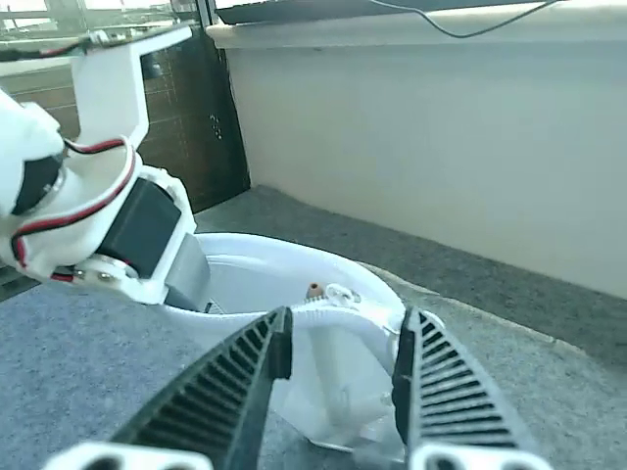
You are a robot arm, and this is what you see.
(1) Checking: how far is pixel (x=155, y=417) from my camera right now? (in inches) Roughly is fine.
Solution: From the lens, pixel (x=155, y=417) is about 3 in away.
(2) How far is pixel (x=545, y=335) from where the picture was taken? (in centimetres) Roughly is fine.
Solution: From where the picture was taken, pixel (x=545, y=335) is about 40 cm away.
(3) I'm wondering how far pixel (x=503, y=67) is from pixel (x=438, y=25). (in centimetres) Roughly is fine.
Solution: The estimated distance from pixel (x=503, y=67) to pixel (x=438, y=25) is 7 cm.
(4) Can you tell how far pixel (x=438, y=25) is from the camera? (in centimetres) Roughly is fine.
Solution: From the lens, pixel (x=438, y=25) is about 42 cm away.
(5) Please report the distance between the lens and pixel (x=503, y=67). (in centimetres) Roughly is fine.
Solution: Seen from the camera, pixel (x=503, y=67) lies at a depth of 42 cm.
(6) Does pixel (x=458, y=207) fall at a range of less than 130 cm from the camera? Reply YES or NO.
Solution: YES.
